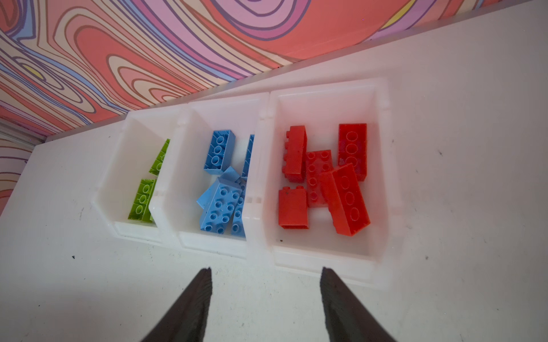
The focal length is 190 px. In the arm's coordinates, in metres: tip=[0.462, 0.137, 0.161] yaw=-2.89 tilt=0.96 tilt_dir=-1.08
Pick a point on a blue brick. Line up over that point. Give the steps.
Blue brick: at (223, 138)
Going straight down, the gripper lands at: (299, 273)
Error right in the image ≈ -0.102 m
Error up in the image ≈ 0.175 m
Image right, in the arm's axes = (cos(yaw), sin(yaw)) = (cos(-2.89), sin(-2.89)) = (-0.969, -0.249)
Image up, in the arm's axes = (-sin(yaw), cos(yaw)) = (0.249, -0.969)
Move = error right * image right + error up * image up = -0.102 * (-0.969, -0.249) + 0.175 * (0.249, -0.969) = (0.142, -0.144) m
Goal = tip + move = (0.462, 0.137) + (0.142, -0.144) = (0.604, -0.007) m
Length of the move = sqrt(0.142^2 + (-0.144)^2) = 0.202 m
Lined up to begin with (within 0.02 m)? 0.202 >= 0.02, so no
